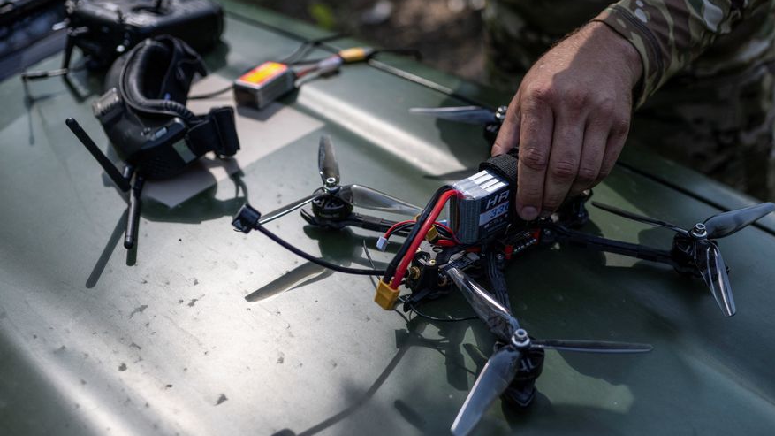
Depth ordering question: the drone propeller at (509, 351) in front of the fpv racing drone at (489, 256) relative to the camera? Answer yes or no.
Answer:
Yes
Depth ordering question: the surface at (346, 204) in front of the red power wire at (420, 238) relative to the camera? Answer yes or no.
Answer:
No
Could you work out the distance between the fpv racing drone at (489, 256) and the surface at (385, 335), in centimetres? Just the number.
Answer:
10.1
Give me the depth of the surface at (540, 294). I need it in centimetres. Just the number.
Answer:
62.6
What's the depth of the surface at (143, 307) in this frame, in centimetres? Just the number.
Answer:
61.0
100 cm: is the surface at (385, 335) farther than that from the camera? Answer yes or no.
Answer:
No
